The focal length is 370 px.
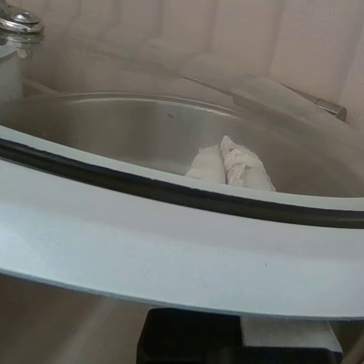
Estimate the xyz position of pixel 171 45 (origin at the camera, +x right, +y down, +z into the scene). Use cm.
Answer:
(-1.2, -16.5, 44.8)

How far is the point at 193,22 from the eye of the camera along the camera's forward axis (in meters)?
0.417

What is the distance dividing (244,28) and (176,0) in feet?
0.318

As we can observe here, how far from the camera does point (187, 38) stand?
0.429 meters

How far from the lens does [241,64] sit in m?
0.393

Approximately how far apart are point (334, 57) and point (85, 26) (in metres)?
0.359

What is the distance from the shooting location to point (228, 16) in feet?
1.266

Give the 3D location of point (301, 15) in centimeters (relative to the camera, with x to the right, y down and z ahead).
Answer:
(11.0, -15.3, 33.6)

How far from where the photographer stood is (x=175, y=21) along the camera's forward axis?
43.2 cm

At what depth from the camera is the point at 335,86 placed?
13.18 inches

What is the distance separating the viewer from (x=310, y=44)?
0.338 metres

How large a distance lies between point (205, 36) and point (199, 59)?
0.026 metres

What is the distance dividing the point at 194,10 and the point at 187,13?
11 millimetres

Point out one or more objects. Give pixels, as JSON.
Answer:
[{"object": "lid", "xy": [166, 260]}]

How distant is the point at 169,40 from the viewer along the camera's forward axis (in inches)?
17.63
